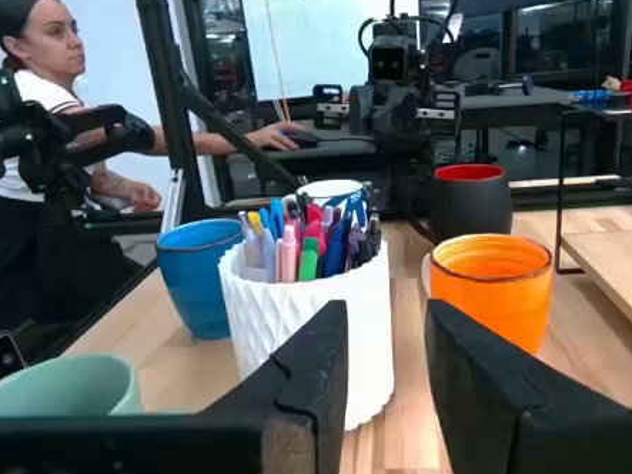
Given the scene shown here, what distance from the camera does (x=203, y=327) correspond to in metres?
0.457

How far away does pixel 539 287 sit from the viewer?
0.982 feet

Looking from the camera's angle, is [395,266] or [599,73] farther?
[599,73]

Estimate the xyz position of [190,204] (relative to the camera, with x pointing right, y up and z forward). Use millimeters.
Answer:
(-195, 50, 741)

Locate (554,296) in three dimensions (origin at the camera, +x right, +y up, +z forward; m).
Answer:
(0.249, -0.062, 0.463)

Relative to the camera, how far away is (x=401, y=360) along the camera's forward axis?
39.7 centimetres

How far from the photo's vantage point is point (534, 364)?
70 mm

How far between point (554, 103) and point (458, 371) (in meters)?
0.941

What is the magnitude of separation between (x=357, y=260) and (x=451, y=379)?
0.233 meters

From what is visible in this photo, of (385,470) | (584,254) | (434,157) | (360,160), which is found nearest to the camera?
(385,470)

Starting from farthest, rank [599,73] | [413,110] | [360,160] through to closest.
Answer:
[599,73], [360,160], [413,110]

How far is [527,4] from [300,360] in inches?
45.94

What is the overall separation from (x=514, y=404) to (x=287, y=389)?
31 millimetres

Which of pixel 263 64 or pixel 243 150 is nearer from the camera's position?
pixel 243 150

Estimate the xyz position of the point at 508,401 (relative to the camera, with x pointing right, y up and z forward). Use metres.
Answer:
(0.027, -0.023, 0.062)

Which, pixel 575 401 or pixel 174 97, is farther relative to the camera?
pixel 174 97

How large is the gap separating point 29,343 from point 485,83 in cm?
104.0

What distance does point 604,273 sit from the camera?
0.404 metres

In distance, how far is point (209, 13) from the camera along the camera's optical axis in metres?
2.635

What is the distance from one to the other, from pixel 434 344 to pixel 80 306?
591 mm

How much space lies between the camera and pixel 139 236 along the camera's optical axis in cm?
80.8

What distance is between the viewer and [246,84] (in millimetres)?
2700

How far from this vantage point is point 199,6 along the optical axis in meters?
2.634
